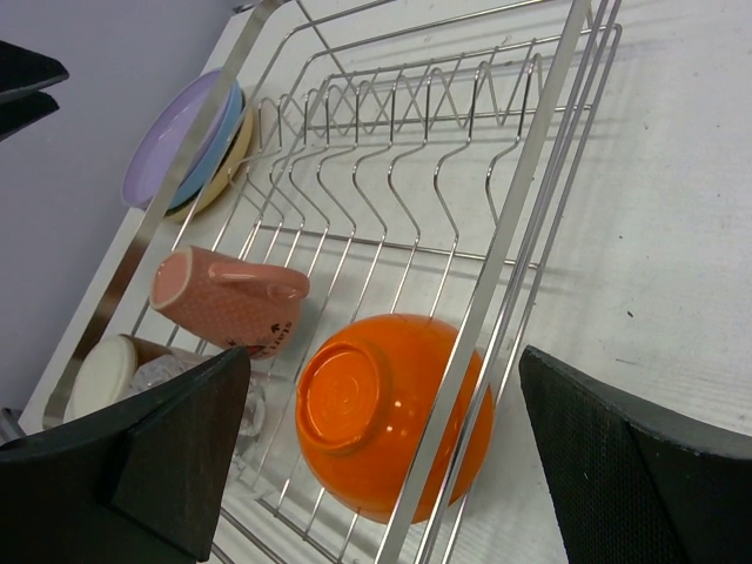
Q1. Is the pink mug most distant from the right or left edge of the photo?
A1. Right

Q2. If the pink mug were slid left in the camera's view with the gripper held still, would the two get closer?
A2. No

